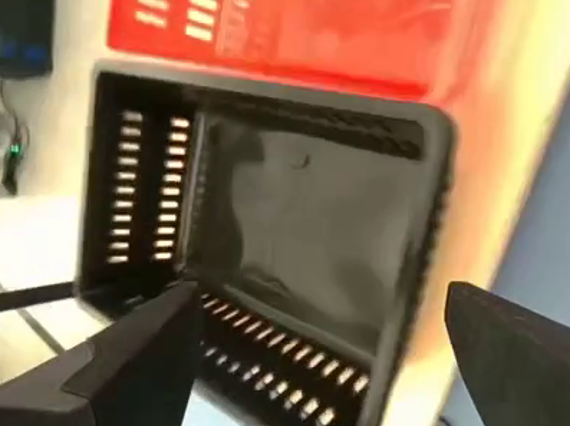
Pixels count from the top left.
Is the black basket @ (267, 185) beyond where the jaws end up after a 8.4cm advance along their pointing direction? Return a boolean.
True

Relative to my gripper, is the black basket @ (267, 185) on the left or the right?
Left.

